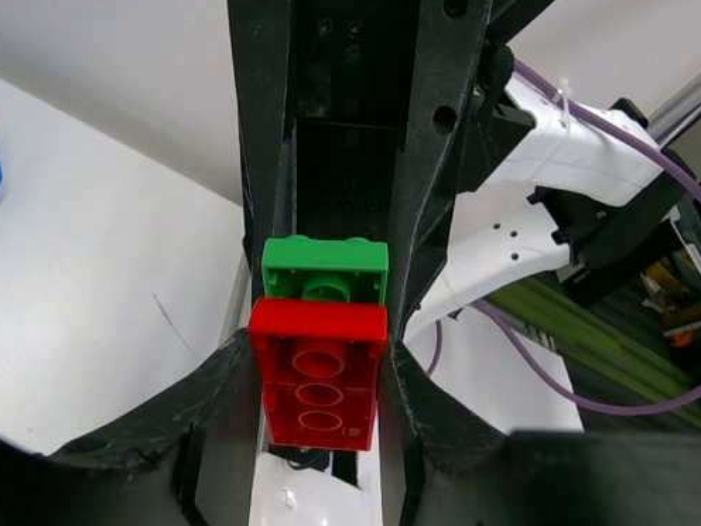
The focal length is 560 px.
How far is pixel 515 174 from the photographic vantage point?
1.251 feet

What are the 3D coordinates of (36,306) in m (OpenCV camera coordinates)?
(-0.297, 0.041, 0.515)

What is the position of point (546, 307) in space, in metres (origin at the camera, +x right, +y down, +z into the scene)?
(1.148, 0.263, 3.260)

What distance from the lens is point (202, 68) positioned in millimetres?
696

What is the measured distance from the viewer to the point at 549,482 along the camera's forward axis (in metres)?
0.035

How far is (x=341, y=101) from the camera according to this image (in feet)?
0.647

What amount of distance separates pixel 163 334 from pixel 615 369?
330.2cm

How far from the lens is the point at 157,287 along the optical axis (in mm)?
613

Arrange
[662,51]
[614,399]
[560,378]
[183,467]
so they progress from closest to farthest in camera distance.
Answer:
[183,467], [662,51], [560,378], [614,399]

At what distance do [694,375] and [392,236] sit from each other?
4643mm

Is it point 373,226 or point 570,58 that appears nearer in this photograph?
point 373,226

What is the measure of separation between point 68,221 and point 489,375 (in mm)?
648

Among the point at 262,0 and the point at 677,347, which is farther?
the point at 677,347

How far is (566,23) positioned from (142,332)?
0.575m

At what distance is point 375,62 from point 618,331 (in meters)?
3.979

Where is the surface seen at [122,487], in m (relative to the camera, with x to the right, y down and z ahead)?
(-0.022, 0.022, 0.052)

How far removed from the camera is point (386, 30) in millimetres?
185

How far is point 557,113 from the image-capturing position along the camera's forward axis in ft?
1.228

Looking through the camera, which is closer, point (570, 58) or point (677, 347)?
point (570, 58)

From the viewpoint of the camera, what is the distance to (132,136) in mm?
746

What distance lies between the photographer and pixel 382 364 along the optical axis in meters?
0.129

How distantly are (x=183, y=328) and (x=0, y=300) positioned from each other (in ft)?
0.575

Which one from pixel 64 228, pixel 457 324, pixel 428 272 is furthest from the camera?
pixel 457 324
